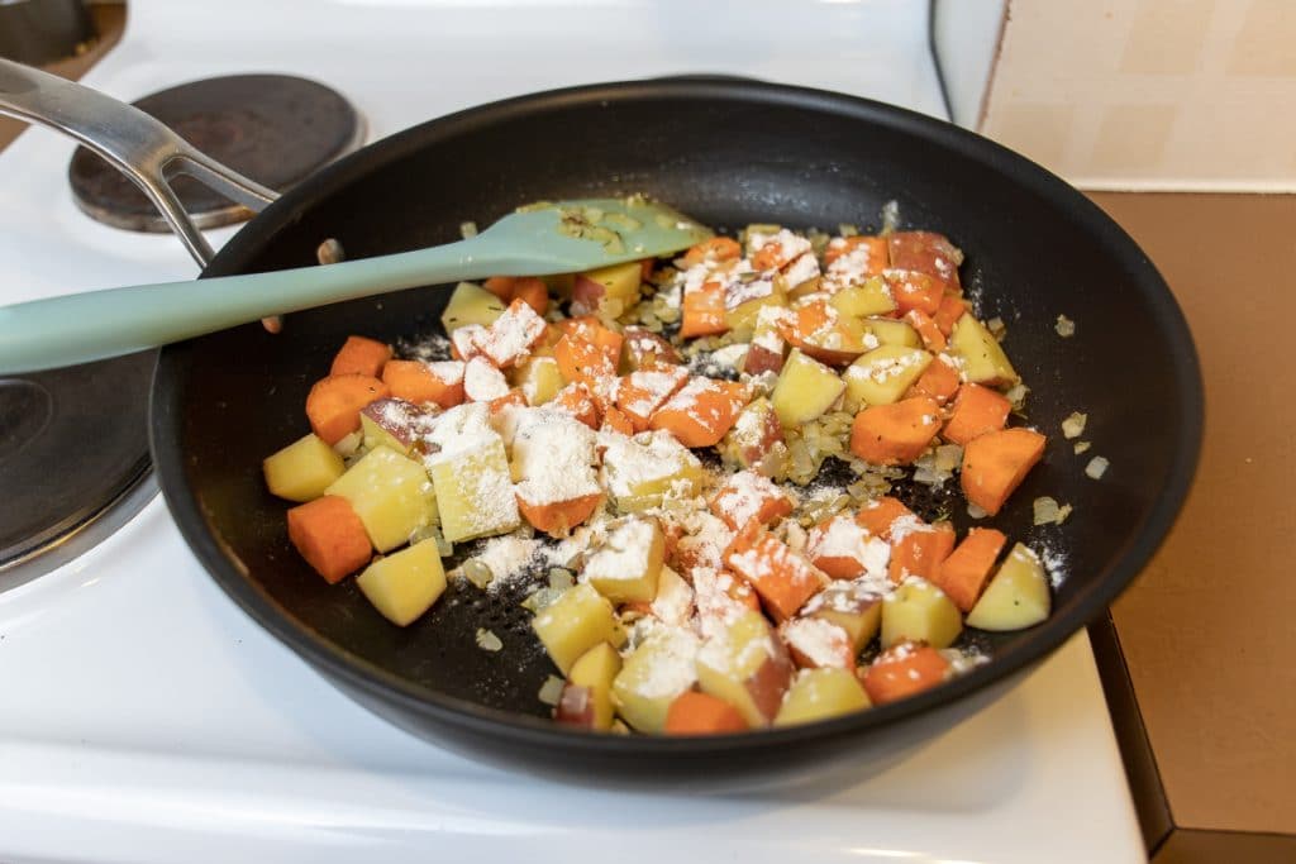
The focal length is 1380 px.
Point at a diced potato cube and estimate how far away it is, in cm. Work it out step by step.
Location: (747, 668)
Opposite edges: (734, 621), (763, 725)
Span in the image = √((763 - 734)² + (725 - 621)²) = 108 px
Actual span ≈ 2.6 cm
Distance = focal length × actual span / span in the image = 1380 × 2.6 / 108 = 33.2 cm
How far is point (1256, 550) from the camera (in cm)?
38.3
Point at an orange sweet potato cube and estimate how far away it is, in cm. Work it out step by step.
Location: (776, 576)
Opposite edges: (742, 549), (809, 598)
Span in the image = √((809 - 742)² + (598 - 549)²) = 83 px
Actual span ≈ 2.2 cm
Distance = focal length × actual span / span in the image = 1380 × 2.2 / 83 = 36.6 cm
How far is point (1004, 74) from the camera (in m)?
0.491
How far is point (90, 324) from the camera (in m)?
0.367
